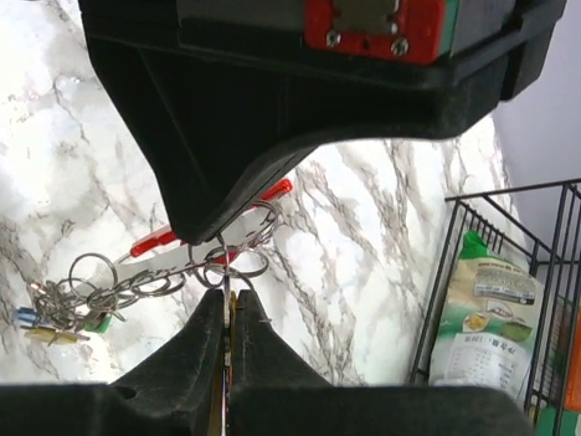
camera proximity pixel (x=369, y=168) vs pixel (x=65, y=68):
pixel (x=65, y=68)
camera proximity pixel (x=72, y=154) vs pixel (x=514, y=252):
pixel (x=72, y=154)
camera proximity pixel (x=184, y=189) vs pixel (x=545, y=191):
pixel (x=184, y=189)
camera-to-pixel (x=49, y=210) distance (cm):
36.2
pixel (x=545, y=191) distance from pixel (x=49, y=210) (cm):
61.2
